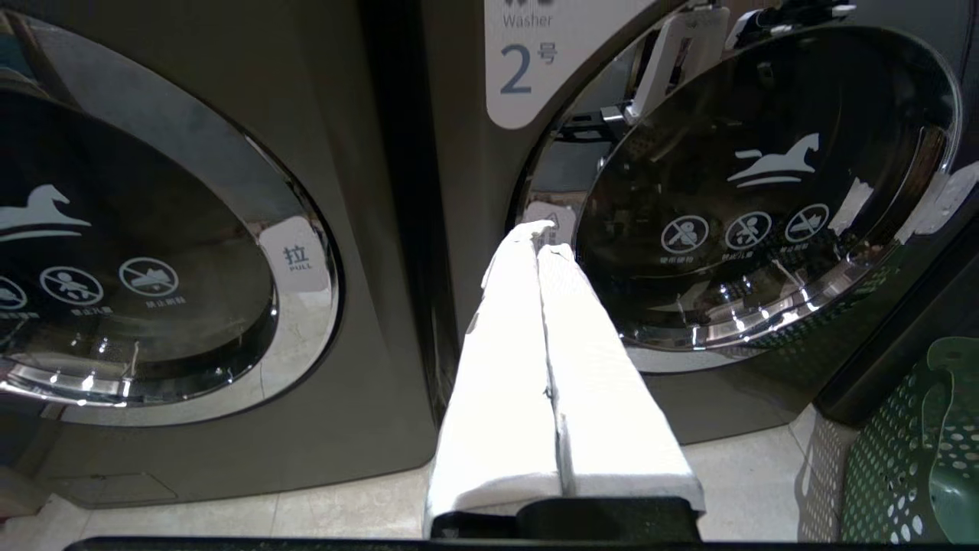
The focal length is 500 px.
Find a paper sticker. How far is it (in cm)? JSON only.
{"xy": [291, 243], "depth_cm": 52.2}
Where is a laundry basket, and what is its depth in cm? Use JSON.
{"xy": [912, 464], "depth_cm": 66.0}
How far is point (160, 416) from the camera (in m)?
0.686
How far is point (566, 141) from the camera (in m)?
0.468
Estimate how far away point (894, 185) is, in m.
0.558
